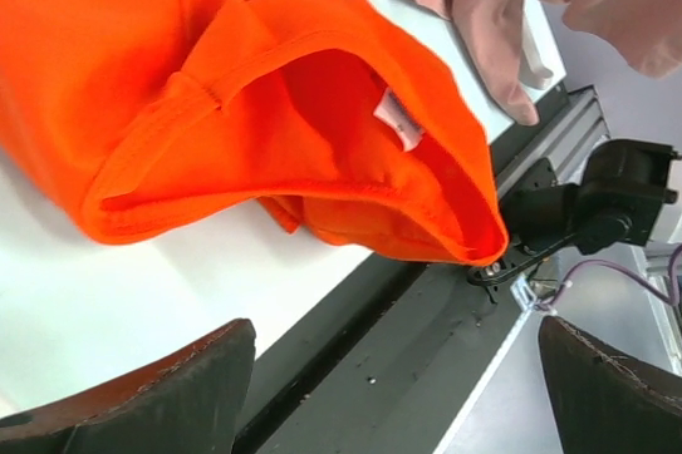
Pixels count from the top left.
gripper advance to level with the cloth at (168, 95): 10 cm
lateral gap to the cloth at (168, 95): 9 cm left
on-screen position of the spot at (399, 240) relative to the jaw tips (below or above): above
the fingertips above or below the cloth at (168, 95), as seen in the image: below
